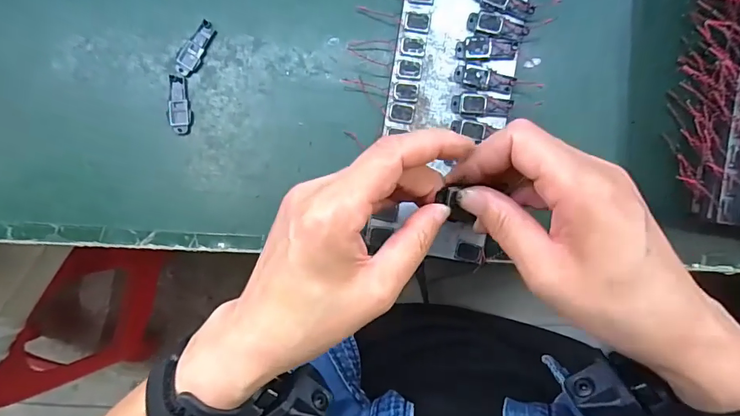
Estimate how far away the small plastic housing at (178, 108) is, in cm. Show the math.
Endpoints: (180, 75), (179, 135)
True size ~ 4.2 cm
Size in the image = sqrt((180 - 179)**2 + (135 - 75)**2) = 60 px
Focal length ~ 430 px
Depth = focal length * true size / size in the image = 430 * 4.2 / 60 = 30.1 cm
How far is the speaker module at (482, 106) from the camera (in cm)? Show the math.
Endpoints: (451, 102), (511, 108)
True size ~ 4.1 cm
Size in the image = sqrt((511 - 451)**2 + (108 - 102)**2) = 60 px
Depth = focal length * true size / size in the image = 430 * 4.1 / 60 = 29.4 cm
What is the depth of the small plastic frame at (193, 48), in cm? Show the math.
Endpoints: (212, 23), (179, 73)
True size ~ 4.2 cm
Size in the image = sqrt((212 - 179)**2 + (73 - 23)**2) = 60 px
Depth = focal length * true size / size in the image = 430 * 4.2 / 60 = 30.1 cm
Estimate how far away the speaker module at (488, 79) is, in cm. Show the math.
Endpoints: (454, 73), (514, 86)
True size ~ 4.1 cm
Size in the image = sqrt((514 - 454)**2 + (86 - 73)**2) = 61 px
Depth = focal length * true size / size in the image = 430 * 4.1 / 61 = 28.9 cm
